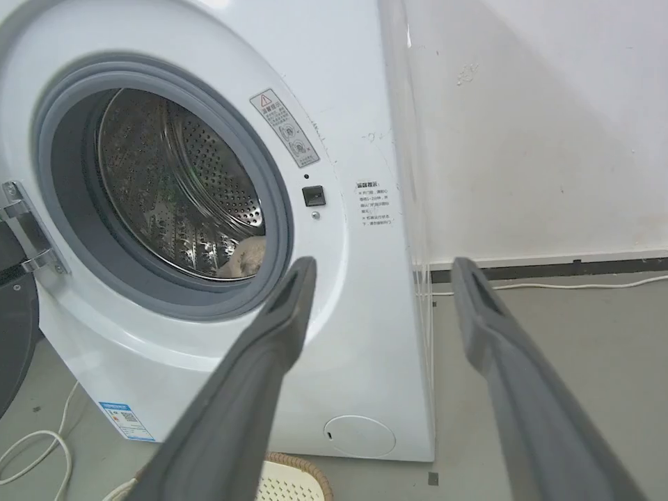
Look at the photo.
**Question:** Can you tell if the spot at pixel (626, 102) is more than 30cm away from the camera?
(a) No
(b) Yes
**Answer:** (b)

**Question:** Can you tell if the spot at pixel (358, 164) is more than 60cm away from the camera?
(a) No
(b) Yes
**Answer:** (a)

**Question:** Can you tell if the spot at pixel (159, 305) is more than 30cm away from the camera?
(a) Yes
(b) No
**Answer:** (a)

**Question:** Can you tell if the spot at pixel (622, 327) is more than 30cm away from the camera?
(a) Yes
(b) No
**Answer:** (a)

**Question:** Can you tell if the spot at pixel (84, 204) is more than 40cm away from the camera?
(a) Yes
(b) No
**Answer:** (a)

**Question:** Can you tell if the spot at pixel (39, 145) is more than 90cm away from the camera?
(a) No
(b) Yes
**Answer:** (a)

